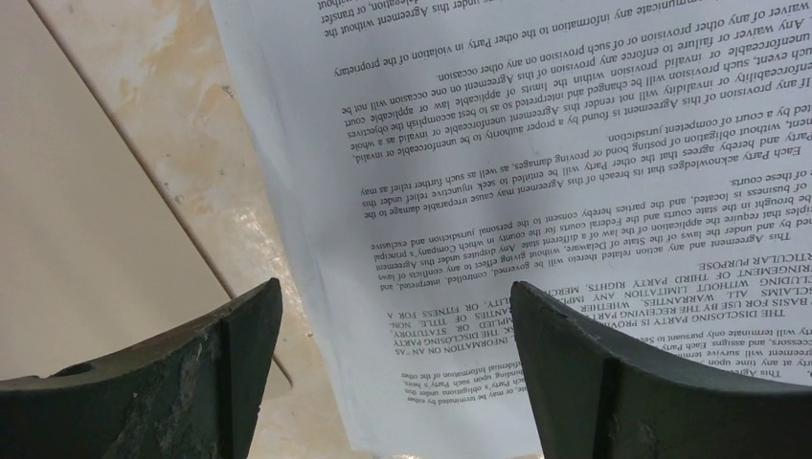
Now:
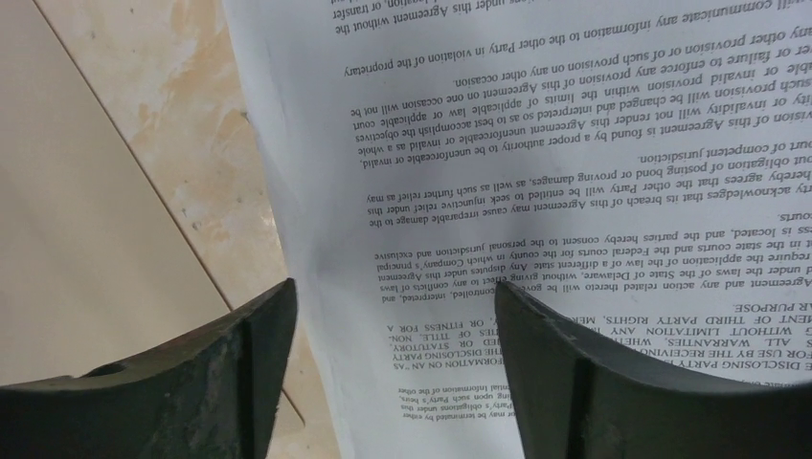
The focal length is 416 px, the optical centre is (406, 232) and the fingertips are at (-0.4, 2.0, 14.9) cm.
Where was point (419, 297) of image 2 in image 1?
[416, 284]
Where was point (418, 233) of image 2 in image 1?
[411, 222]
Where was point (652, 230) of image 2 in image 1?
[623, 202]
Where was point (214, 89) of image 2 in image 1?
[195, 64]
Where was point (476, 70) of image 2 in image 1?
[457, 64]
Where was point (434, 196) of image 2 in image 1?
[424, 186]
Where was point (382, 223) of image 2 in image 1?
[376, 215]
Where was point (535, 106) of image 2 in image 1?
[513, 96]
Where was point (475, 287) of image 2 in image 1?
[468, 271]
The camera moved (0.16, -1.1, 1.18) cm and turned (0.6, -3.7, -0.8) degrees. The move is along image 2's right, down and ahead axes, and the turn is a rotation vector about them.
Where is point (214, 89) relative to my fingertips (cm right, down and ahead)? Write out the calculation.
Same point in image 1: (195, 64)
Lens distortion: small
Corrected for the turn = (195, 64) rotated by (-0.6, 3.7, 0.8) degrees = (231, 71)
Shift in y = 71 - 89 = -18 px
Pixels from centre = 71 - 232 = -161 px
Depth = (focal length · move down - pixels from centre · move ahead) / shift = (416 · (-1.1) - (-161) · 1.18) / (-18) = (-457.6 - (-189.98)) / (-18) = -267.62 / (-18) = 14.9 cm
Right of the camera = (x - centre x) · depth / focal length = (214 - 406) · 14.9 / 416 = -6.9 cm
Down from the camera = (y - centre y) · depth / focal length = (89 - 232) · 14.9 / 416 = -5.1 cm
Offset = (right, down, depth) - fingertips = (-6.9, -5.1, 14.9) - (-0.4, 2.0, 14.9) = (-6.5, -7.1, 0.0) cm
Is that point where the fingertips would close? no
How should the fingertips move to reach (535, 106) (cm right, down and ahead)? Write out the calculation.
Same point in image 1: (513, 96)
Lens distortion: small
Corrected for the turn = (513, 96) rotated by (-0.6, 3.7, 0.8) degrees = (544, 100)
Shift in x = 544 - 535 = 9 px, too small to triangulate
Estimated depth ≈ 13.1 cm
Right of the camera = (x - centre x) · depth / focal length = (535 - 406) · 13.1 / 416 = 4.1 cm
Down from the camera = (y - centre y) · depth / focal length = (106 - 232) · 13.1 / 416 = -4.0 cm
Offset = (right, down, depth) - fingertips = (4.1, -4.0, 13.1) - (-0.4, 2.0, 14.9) = (4.5, -6.0, -1.8) cm
Is that point where the fingertips would close? no
